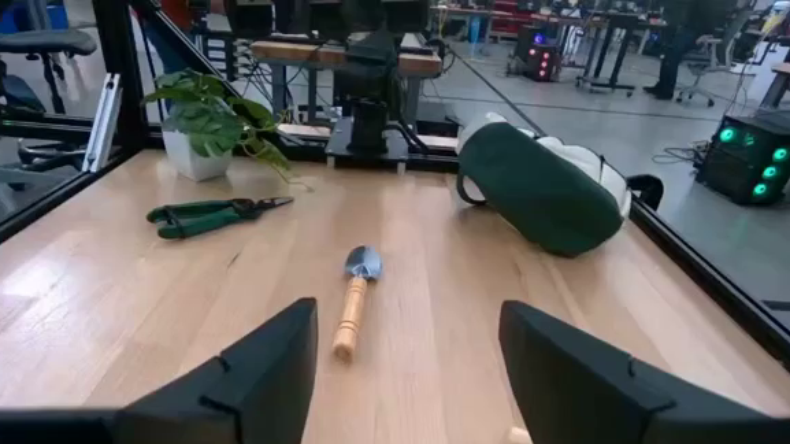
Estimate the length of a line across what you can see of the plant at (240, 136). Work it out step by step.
Real size ≈ 18.1 cm
Opposite edges: (156, 83), (287, 166)
Size in the image = sqrt((287 - 156)^2 + (166 - 83)^2) = 155 px
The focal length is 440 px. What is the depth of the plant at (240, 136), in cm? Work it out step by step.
Depth = focal length * real size / size in the image = 440 * 18.1 / 155 = 51.4 cm
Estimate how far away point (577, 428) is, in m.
0.074
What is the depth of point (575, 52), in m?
5.152
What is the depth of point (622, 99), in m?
4.868
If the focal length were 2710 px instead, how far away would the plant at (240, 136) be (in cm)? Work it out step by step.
Depth = focal length * real size / size in the image = 2710 * 18.1 / 155 = 316.5 cm
